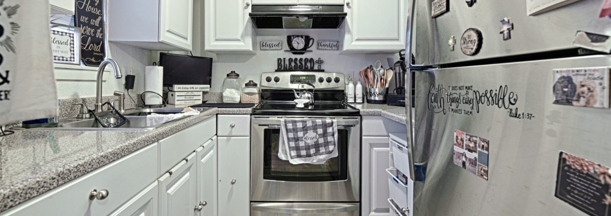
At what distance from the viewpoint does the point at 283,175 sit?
1.92m

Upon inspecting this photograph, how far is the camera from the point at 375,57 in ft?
8.28

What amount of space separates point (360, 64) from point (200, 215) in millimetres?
1736

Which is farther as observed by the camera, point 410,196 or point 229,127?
point 229,127

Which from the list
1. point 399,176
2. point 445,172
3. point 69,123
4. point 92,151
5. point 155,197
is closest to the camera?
point 92,151

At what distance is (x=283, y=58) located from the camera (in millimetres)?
2529

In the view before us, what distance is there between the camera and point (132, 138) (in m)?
0.83

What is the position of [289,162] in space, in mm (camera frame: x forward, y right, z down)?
(1886, -104, 359)

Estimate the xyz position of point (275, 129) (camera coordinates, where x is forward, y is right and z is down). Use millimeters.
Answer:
(1899, -199, 140)

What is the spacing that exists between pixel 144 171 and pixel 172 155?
236 mm

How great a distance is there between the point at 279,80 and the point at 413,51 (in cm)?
154

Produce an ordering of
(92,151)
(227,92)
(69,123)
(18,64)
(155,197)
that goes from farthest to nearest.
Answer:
(227,92) > (69,123) > (155,197) > (92,151) > (18,64)

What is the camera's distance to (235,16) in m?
2.18

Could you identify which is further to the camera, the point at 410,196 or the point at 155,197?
the point at 410,196

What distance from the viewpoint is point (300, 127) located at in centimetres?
184

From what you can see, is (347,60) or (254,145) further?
(347,60)

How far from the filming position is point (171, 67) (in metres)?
2.16

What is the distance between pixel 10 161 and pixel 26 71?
0.20m

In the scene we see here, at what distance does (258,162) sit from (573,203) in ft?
5.42

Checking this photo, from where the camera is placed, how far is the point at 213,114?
1.81 m

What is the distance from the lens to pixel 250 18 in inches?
87.0

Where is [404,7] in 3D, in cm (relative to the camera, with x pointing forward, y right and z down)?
(217, 75, -76)

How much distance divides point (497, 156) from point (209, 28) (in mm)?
2085
